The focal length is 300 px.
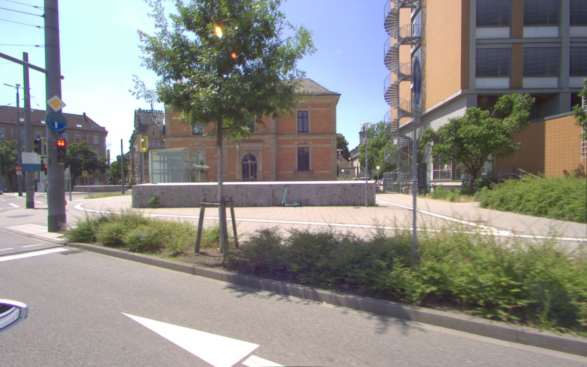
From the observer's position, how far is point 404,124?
114 feet

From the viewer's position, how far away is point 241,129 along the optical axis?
22.4 ft

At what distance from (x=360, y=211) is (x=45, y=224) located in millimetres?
13185

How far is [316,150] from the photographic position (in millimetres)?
34680

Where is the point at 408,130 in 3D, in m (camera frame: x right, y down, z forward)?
(13.22, -6.46, 34.59)

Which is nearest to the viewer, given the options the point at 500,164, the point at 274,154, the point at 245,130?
the point at 245,130

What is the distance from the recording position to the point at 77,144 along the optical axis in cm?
7198

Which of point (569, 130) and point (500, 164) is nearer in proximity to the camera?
point (569, 130)

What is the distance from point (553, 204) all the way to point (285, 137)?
26.7 m

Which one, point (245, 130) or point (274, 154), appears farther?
point (274, 154)

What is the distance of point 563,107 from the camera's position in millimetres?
22044

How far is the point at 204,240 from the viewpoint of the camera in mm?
7303

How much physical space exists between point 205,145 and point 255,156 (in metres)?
6.19

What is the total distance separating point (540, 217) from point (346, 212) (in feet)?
23.8

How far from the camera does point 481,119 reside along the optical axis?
20.7 meters

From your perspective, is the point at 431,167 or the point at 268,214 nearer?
the point at 268,214

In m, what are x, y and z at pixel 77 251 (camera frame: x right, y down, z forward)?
(-5.33, 1.48, 7.40)

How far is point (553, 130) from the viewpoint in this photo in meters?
19.2

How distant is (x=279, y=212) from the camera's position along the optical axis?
550 inches

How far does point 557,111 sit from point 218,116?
1069 inches

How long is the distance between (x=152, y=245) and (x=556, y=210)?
43.1 feet

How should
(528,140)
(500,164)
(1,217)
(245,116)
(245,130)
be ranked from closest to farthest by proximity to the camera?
(245,116), (245,130), (1,217), (528,140), (500,164)

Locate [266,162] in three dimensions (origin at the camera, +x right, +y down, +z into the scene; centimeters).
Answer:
(-309, -287, 3413)
